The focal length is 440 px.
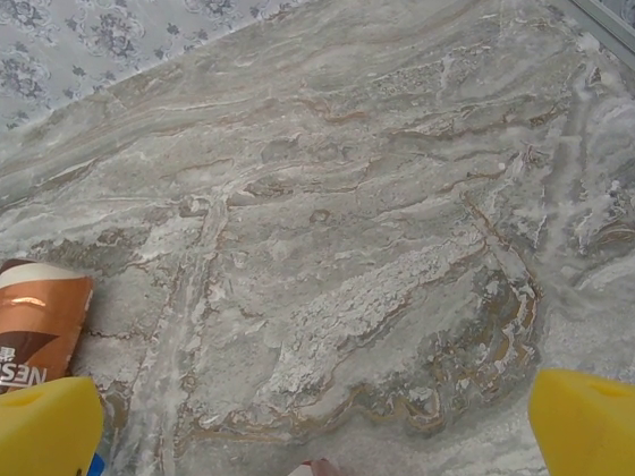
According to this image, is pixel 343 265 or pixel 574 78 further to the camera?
pixel 574 78

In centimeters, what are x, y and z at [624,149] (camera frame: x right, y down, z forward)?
(18.8, -5.5, 27.0)

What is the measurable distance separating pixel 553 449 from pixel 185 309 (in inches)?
9.88

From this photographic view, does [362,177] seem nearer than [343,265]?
No

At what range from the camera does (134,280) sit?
1.065 ft

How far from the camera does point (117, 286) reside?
32.6 centimetres

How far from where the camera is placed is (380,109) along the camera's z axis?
1.122 ft

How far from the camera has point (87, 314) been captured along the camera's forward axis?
1.052 feet

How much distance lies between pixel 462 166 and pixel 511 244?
0.07 meters

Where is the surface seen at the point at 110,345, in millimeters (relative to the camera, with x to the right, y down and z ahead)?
(-142, 73, 301)

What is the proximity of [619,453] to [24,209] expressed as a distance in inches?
18.33

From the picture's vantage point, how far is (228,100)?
0.40m

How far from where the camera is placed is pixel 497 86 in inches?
12.66

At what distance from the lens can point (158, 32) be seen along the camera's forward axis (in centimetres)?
46.3

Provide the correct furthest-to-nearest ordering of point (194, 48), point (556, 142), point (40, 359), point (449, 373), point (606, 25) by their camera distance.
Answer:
point (194, 48) > point (606, 25) > point (556, 142) > point (40, 359) > point (449, 373)

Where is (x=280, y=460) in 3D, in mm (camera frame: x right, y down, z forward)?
(-19, 118, 235)

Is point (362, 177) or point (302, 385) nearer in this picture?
point (302, 385)

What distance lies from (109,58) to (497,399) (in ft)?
1.61

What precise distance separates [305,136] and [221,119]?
0.293 ft

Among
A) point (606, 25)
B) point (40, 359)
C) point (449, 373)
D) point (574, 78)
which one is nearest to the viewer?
point (449, 373)

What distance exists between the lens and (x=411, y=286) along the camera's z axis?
0.26 meters

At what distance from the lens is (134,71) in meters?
0.49

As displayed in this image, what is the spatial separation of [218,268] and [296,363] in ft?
0.30
